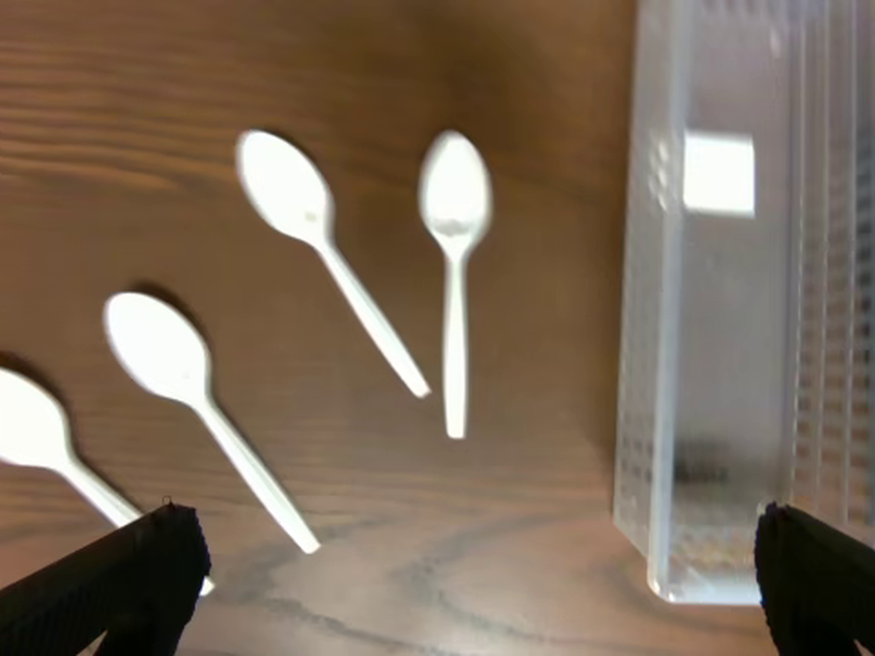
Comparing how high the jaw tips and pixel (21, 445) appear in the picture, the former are lower.
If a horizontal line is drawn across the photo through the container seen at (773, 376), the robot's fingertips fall below it.
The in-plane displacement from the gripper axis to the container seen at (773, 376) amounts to 7.1 in to the right and 4.3 in down.
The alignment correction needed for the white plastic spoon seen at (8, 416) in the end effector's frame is 9.4 in to the left and 3.9 in down.
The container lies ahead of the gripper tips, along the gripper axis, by 9.3 in.
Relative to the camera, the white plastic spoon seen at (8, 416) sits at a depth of 11.8 in.
